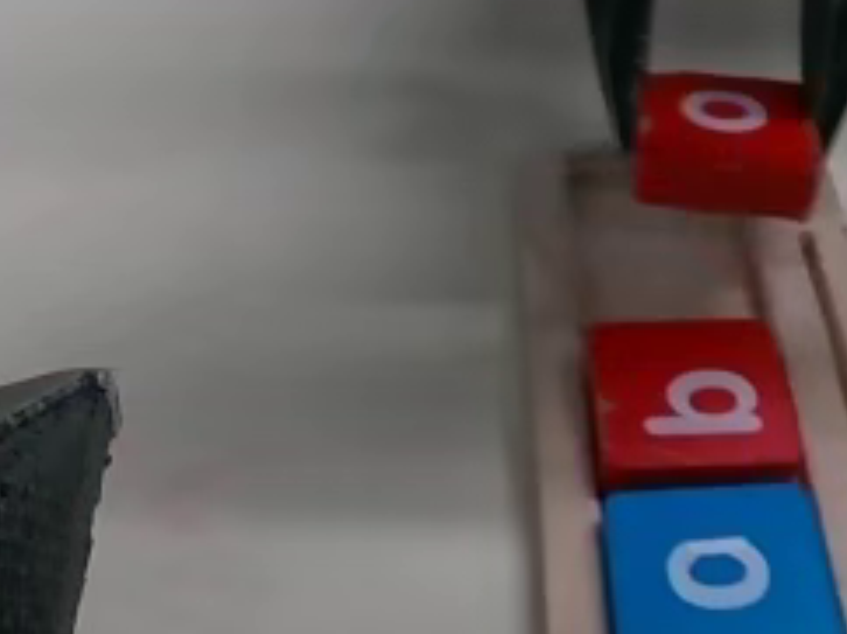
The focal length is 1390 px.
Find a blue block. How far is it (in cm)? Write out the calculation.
Position in the image: (715, 576)
Edge pixels: (609, 599), (836, 589)
Span in the image = sqrt((836 - 609)^2 + (599 - 589)^2) = 227 px
True span: about 3.2 cm
Distance from the camera = focal length * true span / span in the image = 1390 * 3.2 / 227 = 19.6 cm
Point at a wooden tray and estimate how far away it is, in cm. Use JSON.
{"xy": [607, 260], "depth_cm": 25.5}
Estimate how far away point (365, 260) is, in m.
0.262
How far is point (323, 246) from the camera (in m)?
0.266
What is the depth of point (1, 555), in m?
0.081
